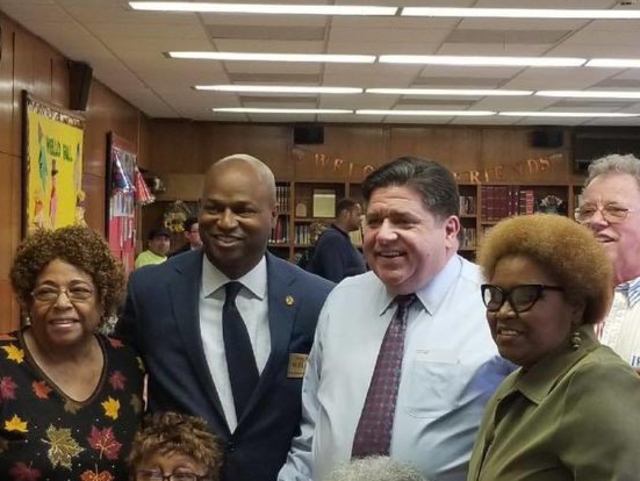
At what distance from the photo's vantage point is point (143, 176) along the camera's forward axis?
37.4ft

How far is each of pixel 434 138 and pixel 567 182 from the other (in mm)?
1878

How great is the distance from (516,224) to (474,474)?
0.51 meters

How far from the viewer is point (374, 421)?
7.01 feet

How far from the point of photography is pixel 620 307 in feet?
7.89

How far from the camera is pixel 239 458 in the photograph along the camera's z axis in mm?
2388

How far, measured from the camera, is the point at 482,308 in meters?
2.24

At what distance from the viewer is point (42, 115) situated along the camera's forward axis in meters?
6.46

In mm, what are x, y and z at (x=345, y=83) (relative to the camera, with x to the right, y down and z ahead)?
(237, -1449, 8312)

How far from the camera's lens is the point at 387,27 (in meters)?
5.85

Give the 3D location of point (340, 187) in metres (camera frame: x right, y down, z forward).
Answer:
(0.28, -0.71, 12.13)

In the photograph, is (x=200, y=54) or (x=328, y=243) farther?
(x=328, y=243)

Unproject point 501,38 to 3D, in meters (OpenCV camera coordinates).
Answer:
(1.25, -1.39, 6.17)

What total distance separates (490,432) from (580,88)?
7234 mm

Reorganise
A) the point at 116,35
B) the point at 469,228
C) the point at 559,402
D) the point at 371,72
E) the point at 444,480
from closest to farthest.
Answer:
the point at 559,402 < the point at 444,480 < the point at 116,35 < the point at 371,72 < the point at 469,228

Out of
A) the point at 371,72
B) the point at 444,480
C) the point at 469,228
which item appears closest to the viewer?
the point at 444,480

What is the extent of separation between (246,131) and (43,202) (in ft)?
19.0

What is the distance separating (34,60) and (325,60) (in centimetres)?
219

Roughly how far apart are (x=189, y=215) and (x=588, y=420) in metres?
10.2

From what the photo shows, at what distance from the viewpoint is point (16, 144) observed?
19.4ft

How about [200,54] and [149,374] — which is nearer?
[149,374]

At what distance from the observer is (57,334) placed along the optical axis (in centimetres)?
223

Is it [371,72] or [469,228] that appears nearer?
[371,72]
